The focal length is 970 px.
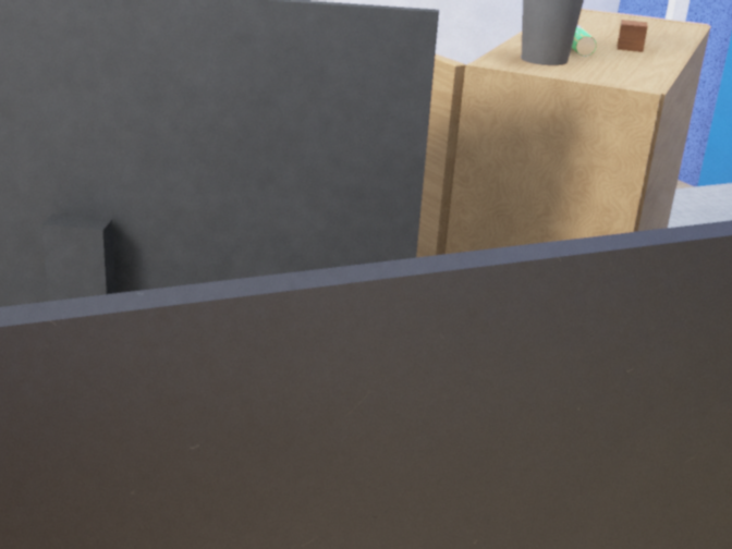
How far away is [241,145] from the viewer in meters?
0.823

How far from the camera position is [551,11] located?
3.035 feet

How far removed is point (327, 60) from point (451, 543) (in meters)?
0.390

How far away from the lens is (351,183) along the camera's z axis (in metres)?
0.829

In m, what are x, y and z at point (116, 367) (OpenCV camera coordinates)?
(-0.123, 0.046, 0.476)

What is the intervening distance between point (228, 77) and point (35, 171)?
19.9 centimetres

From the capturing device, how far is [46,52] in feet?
2.635

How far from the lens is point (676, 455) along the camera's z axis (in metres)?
0.672

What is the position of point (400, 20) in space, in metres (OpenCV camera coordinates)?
(0.027, -0.200, 0.767)

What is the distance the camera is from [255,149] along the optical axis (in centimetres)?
82.4

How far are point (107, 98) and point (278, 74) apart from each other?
14.9 centimetres

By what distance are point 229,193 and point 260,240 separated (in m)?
0.051

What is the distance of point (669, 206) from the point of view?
1238 mm

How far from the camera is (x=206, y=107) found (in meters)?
0.811

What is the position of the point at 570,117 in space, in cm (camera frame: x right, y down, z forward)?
(19.0, -14.6, 91.3)

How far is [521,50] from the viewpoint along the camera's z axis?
3.183ft

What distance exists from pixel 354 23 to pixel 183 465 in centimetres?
40.4

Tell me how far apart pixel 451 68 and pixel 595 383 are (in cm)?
42.6
